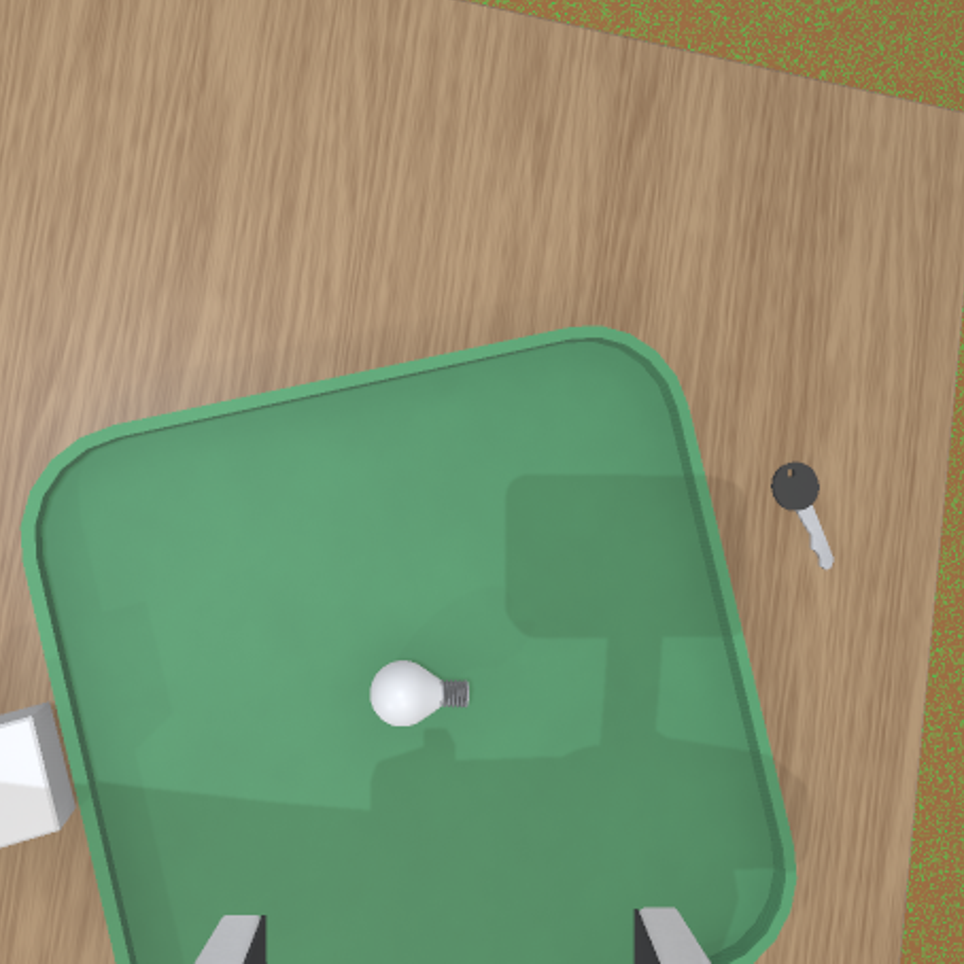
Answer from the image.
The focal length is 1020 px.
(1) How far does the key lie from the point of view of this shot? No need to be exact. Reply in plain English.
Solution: Looks like 0.49 m.
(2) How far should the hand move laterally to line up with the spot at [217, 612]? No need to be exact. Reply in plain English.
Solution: Close to 0.10 m left.
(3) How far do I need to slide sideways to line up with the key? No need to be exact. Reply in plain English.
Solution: Looks like 0.17 m right.
